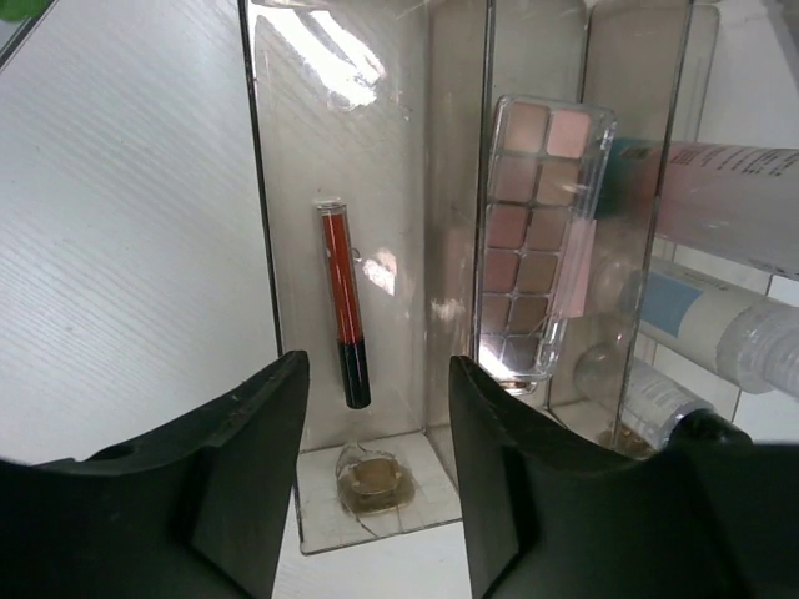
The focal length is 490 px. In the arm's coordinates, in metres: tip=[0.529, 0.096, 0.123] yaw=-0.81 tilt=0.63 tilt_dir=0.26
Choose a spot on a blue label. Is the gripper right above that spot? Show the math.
Blue label: at (669, 296)
Spot straight below the gripper: (320, 281)
Offset right in the image ~ 0.153 m
Offset up in the image ~ -0.006 m
Image right, in the arm's axes = (cos(yaw), sin(yaw)) = (cos(-0.81), sin(-0.81)) = (0.689, -0.724)
Image up, in the arm's axes = (-sin(yaw), cos(yaw)) = (0.724, 0.689)
Move = offset right * image right + offset up * image up = 0.153 * (0.689, -0.724) + (-0.006) * (0.724, 0.689) = (0.101, -0.115) m
Goal = tip + move = (0.529, 0.096) + (0.101, -0.115) = (0.630, -0.019) m
Distance to move = sqrt(0.101**2 + (-0.115)**2) = 0.153 m
Lined up (within 0.02 m)? 0.153 >= 0.02, so no
